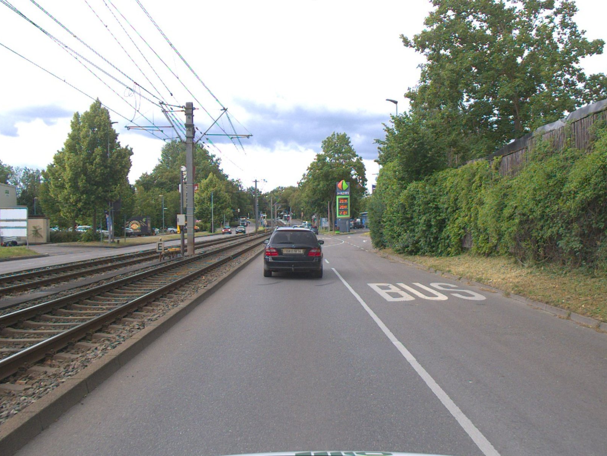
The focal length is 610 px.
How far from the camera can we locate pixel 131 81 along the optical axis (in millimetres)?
24324

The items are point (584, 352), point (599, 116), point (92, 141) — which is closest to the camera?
point (584, 352)

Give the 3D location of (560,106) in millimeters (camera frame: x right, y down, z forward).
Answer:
(9840, -4435, 23332)

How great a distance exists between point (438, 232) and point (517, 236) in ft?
30.8

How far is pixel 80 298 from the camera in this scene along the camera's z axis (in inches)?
487

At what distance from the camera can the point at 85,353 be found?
720 cm

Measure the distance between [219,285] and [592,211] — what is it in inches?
334

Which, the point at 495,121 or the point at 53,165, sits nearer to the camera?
the point at 495,121

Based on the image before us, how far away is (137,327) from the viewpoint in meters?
8.71

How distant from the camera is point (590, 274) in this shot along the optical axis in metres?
12.7

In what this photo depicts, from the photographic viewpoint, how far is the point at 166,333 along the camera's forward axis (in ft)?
28.6

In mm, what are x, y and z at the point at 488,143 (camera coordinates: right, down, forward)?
(7876, -3457, 26035)

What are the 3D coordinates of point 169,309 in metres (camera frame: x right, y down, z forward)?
(-2.27, 1.31, 10.40)

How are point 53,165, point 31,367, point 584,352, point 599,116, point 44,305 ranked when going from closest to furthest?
point 31,367, point 584,352, point 44,305, point 599,116, point 53,165

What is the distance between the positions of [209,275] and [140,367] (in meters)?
11.5

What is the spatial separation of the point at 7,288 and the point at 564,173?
13873 millimetres

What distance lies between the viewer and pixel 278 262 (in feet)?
56.6

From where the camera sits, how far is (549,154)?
15217 mm

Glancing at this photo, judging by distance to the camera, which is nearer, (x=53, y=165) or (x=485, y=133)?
(x=485, y=133)

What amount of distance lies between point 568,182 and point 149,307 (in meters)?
8.91

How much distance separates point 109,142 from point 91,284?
135 ft

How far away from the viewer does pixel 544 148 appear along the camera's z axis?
15.4 meters

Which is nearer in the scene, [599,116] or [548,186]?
[599,116]
